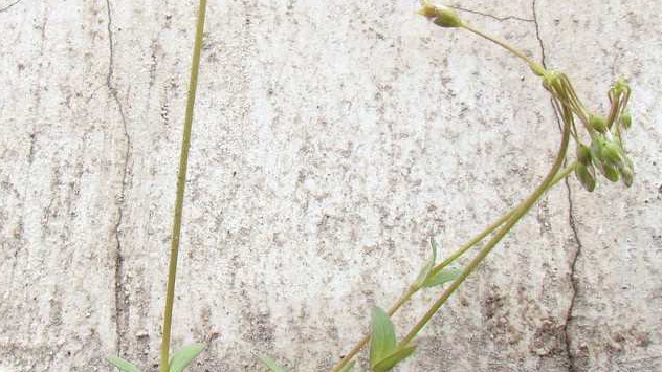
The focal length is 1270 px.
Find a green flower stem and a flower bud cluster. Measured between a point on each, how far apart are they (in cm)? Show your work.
Green flower stem: pixel (188, 136), depth ~ 26.4 cm
Flower bud cluster: pixel (607, 143), depth ~ 23.2 cm
Gap across the image ~ 7.8 cm
Depth gap = 26.4 - 23.2 = 3.2 cm
Total distance = sqrt(gap across the image**2 + depth gap**2) = sqrt(7.8**2 + 3.2**2) = 8.4 cm
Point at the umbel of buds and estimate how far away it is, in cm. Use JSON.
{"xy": [571, 111], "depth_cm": 24.4}
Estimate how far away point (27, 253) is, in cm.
31.7
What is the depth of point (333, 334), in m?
0.304
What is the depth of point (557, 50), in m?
0.315
